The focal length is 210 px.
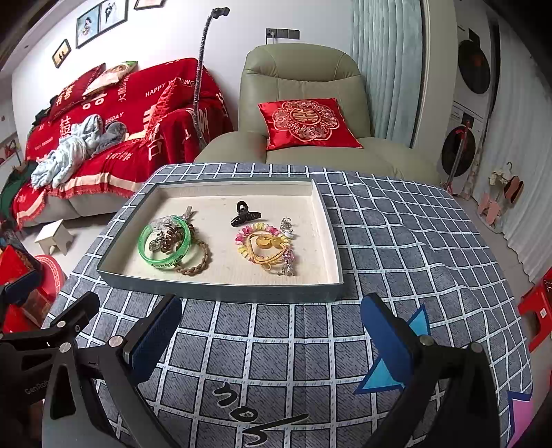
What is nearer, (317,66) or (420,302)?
(420,302)

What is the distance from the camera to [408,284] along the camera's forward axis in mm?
226

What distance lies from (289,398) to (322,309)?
0.325 ft

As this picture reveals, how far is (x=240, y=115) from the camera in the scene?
1078 millimetres

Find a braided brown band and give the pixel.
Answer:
[201, 265]

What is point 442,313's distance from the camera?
7.39 inches

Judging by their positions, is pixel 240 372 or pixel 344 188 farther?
pixel 344 188

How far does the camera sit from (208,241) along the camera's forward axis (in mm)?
281

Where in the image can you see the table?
(397, 241)

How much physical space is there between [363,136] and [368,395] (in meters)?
1.281

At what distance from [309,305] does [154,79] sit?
1702mm

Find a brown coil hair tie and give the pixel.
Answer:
[169, 241]

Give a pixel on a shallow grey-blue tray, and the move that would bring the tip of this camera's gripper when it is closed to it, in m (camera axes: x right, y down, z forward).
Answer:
(221,293), offset (-0.050, 0.022, 0.075)

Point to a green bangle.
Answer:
(165,260)

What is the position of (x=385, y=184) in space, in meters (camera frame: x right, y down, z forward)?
(0.258, -0.113, 0.414)

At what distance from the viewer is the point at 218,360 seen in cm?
17.0

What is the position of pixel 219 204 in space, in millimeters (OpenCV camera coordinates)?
(-84, -51, 345)

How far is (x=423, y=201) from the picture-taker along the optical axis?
372 mm

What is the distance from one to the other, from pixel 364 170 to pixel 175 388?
2.489ft

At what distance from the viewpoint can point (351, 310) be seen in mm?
207

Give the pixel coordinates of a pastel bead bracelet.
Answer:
[247,233]

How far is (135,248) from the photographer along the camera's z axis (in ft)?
0.890

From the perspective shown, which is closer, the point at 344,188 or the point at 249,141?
the point at 344,188
